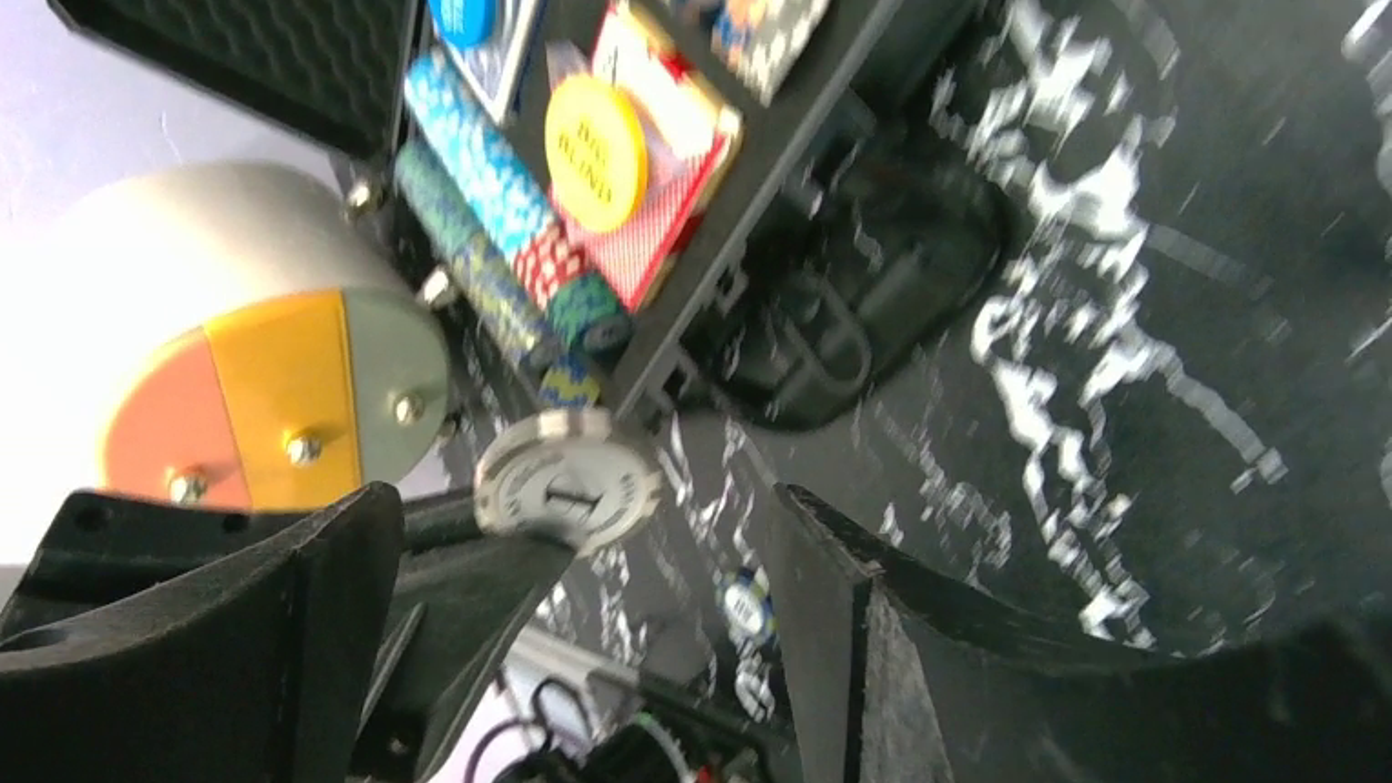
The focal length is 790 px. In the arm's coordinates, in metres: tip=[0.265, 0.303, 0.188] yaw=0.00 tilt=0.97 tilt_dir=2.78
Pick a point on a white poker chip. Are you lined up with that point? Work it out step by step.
White poker chip: at (569, 474)
Going straight down, the gripper lands at: (1055, 278)
Error right in the picture ~ -0.014 m
Error up in the picture ~ -0.006 m
Picture right, in the arm's axes = (cos(yaw), sin(yaw)) = (cos(0.00), sin(0.00)) = (1.000, 0.000)
Picture up, in the arm's axes = (-sin(yaw), cos(yaw)) = (0.000, 1.000)
Move = error right * picture right + error up * picture up = -0.014 * (1.000, 0.000) + (-0.006) * (0.000, 1.000) = (-0.014, -0.006) m
New position = tip + move = (0.265, 0.303) + (-0.014, -0.006) = (0.251, 0.297) m
Distance to move = sqrt((-0.014)**2 + (-0.006)**2) = 0.015 m
Lined up (within 0.02 m)? 0.015 < 0.02, so yes
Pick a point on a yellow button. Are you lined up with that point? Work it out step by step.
Yellow button: at (594, 137)
Going straight down, the gripper lands at: (1055, 278)
Error right in the picture ~ -0.125 m
Error up in the picture ~ 0.027 m
Picture right, in the arm's axes = (cos(yaw), sin(yaw)) = (cos(0.00), sin(0.00)) = (1.000, 0.000)
Picture up, in the arm's axes = (-sin(yaw), cos(yaw)) = (0.000, 1.000)
Move = error right * picture right + error up * picture up = -0.125 * (1.000, 0.000) + 0.027 * (0.000, 1.000) = (-0.125, 0.027) m
New position = tip + move = (0.265, 0.303) + (-0.125, 0.027) = (0.140, 0.330) m
Distance to move = sqrt((-0.125)**2 + 0.027**2) = 0.128 m
Lined up (within 0.02 m)? 0.128 >= 0.02, so no
